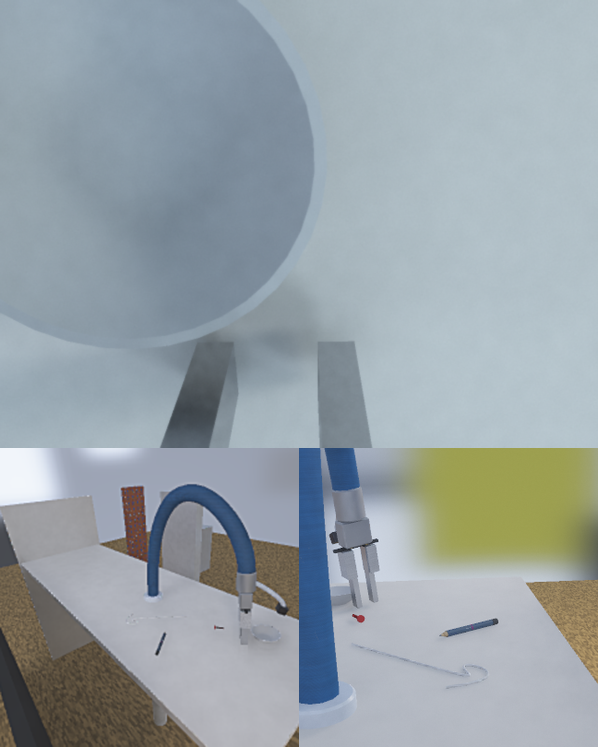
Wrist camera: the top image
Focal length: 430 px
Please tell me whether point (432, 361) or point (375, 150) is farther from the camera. Point (432, 361).
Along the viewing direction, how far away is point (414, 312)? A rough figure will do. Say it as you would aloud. Fifteen centimetres.
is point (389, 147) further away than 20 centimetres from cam No.
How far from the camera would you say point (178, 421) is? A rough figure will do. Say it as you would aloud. Eleven centimetres.
